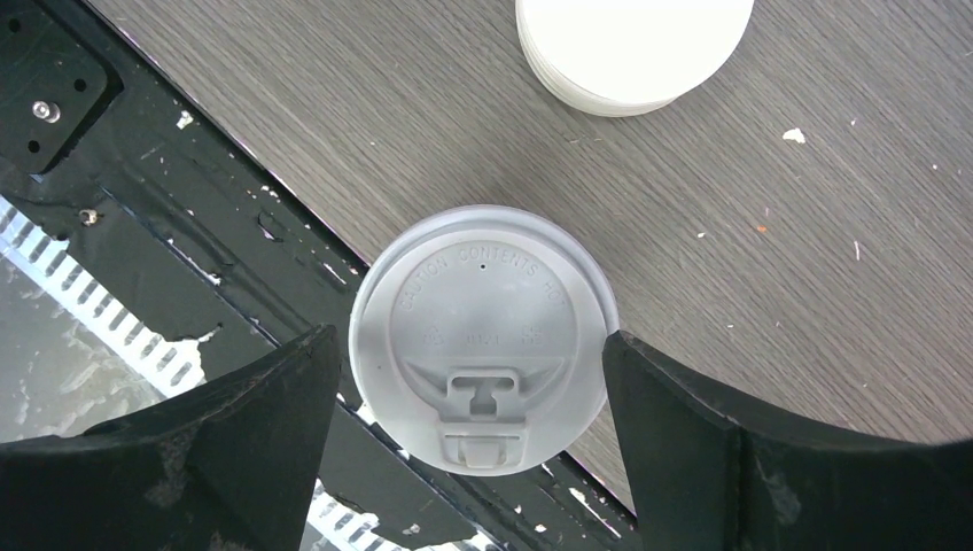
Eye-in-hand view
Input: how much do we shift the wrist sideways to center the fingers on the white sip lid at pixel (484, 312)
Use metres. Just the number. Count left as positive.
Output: -0.004
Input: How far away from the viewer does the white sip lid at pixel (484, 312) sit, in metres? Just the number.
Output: 0.152
